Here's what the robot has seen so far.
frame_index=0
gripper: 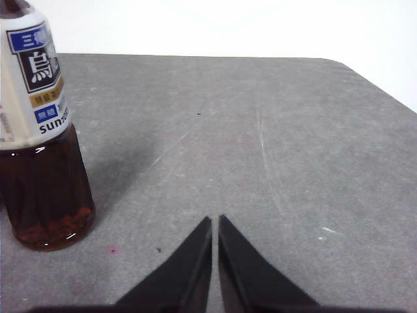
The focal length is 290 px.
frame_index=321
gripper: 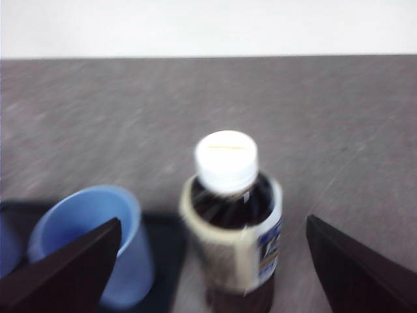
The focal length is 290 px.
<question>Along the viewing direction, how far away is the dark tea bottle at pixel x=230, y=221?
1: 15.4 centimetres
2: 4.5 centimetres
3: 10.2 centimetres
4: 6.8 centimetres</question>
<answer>1</answer>
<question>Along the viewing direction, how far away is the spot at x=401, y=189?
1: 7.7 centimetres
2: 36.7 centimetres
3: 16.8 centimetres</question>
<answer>2</answer>
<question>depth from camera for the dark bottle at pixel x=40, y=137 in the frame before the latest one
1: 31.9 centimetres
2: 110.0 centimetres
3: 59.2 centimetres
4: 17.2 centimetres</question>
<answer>4</answer>
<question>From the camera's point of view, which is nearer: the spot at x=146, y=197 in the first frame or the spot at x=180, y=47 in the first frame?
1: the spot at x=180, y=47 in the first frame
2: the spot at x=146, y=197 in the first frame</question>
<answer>2</answer>
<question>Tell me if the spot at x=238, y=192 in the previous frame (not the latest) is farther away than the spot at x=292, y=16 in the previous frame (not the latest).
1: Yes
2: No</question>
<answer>2</answer>
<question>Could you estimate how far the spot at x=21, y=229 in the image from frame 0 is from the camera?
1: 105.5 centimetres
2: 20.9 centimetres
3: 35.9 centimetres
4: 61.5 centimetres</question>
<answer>2</answer>
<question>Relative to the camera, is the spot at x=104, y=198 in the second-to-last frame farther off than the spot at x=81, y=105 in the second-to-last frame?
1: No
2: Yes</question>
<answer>1</answer>
